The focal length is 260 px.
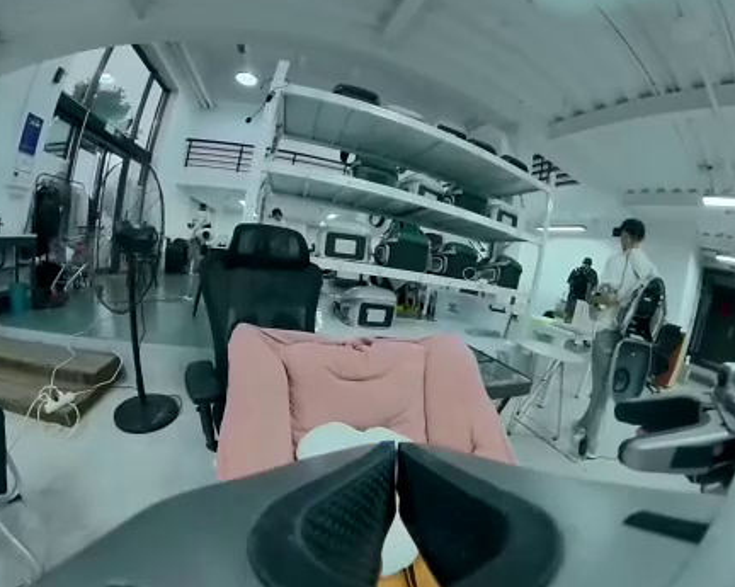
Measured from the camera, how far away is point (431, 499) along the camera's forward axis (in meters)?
0.07

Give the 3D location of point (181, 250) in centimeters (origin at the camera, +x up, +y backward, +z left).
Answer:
(104.1, -537.9, 431.8)

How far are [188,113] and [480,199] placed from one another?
849.7 cm

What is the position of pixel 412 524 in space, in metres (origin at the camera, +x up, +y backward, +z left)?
(-0.094, -0.080, -0.016)

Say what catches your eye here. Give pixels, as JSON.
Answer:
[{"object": "person", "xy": [626, 291]}]

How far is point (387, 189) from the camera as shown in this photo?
1.34 meters

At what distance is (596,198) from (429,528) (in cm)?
581.2

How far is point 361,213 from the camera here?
1.95 metres

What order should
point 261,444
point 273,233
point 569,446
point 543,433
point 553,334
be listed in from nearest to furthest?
1. point 261,444
2. point 273,233
3. point 569,446
4. point 543,433
5. point 553,334

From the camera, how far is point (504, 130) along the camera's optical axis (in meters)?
2.26

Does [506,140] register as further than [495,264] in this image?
Yes

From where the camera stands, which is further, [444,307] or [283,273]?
[444,307]

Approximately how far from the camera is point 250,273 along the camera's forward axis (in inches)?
40.94

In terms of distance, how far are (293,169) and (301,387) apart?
42.09 inches

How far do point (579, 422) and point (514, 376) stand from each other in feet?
4.61

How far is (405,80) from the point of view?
6.397ft

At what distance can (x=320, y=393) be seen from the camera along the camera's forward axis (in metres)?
0.57

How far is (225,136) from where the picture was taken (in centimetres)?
634.7
